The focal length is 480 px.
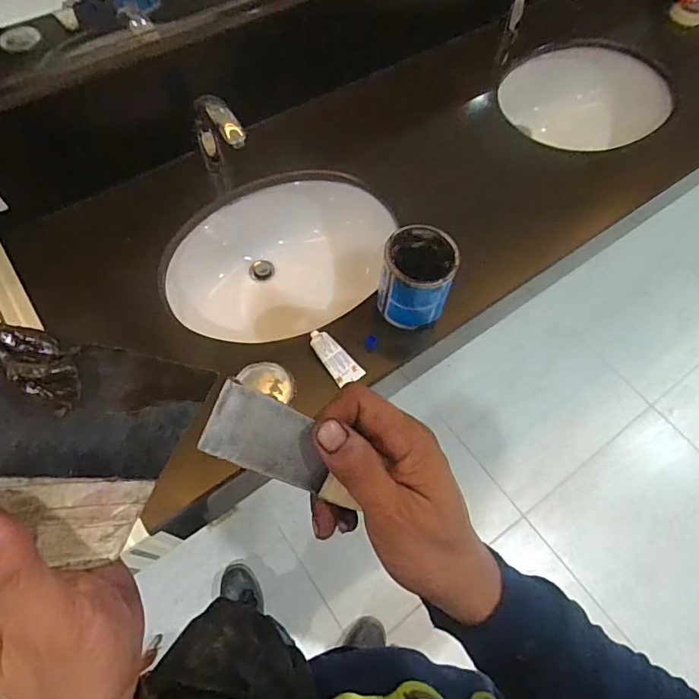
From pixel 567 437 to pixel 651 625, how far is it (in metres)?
0.563

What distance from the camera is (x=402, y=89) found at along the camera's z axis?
3.514 feet

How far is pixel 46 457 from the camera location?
18.7 centimetres

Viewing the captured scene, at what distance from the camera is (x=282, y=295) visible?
100.5 centimetres

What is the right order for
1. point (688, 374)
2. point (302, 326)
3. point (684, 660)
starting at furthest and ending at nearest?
1. point (688, 374)
2. point (684, 660)
3. point (302, 326)

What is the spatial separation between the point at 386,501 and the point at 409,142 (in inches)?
39.53

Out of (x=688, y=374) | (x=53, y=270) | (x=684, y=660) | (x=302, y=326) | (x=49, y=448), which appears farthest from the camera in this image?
(x=688, y=374)

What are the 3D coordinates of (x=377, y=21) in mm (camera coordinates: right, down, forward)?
(60, -685, 1009)

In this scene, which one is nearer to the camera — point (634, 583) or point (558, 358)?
point (634, 583)

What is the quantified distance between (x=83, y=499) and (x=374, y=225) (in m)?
0.796

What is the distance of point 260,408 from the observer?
23.4cm

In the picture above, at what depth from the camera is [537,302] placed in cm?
166.1

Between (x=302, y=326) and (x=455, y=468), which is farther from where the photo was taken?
(x=455, y=468)

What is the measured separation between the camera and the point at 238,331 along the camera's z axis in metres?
0.975

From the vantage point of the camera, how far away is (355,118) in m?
1.103

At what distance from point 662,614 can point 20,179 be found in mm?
2012

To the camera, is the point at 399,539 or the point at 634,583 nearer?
the point at 399,539

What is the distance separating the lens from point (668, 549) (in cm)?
146.7

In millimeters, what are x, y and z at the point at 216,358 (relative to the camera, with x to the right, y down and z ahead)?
(-205, 15, 744)

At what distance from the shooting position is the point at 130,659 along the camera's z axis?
0.208m

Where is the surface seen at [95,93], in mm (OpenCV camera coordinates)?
(-563, -567, 1071)

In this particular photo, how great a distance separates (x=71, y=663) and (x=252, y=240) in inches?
33.84

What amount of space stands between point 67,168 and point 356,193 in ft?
2.294
